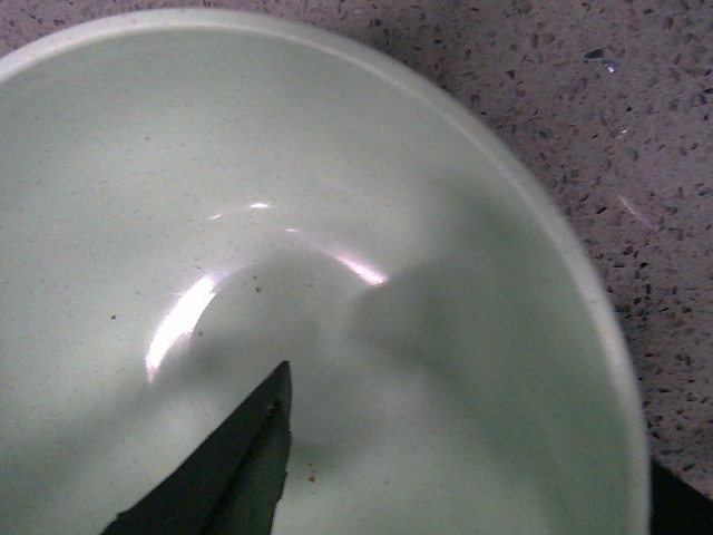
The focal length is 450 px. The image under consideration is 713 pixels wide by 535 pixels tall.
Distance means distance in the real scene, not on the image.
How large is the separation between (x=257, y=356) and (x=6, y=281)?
0.211ft

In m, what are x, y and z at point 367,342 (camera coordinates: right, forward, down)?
(0.003, 0.116, 0.018)

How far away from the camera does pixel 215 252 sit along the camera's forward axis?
11.7cm

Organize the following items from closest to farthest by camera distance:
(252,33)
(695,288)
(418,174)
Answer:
(252,33)
(418,174)
(695,288)

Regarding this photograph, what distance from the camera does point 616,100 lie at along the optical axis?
0.351 ft

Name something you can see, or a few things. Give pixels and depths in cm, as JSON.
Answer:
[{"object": "green bowl", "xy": [334, 268], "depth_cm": 11.4}]

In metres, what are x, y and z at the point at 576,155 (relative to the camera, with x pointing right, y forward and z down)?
(0.054, 0.109, -0.029)

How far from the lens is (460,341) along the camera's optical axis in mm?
107

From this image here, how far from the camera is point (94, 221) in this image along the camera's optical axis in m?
0.11

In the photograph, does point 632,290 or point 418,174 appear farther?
point 632,290

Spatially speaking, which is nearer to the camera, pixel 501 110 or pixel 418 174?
pixel 418 174

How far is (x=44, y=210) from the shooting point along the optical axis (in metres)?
0.10

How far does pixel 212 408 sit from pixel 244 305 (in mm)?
31

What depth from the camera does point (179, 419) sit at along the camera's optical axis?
0.12 m

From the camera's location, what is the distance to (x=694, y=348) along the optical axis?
0.350ft

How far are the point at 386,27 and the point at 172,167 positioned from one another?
2.57 inches

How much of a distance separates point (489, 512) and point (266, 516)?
0.170 ft

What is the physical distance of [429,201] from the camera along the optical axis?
89 millimetres
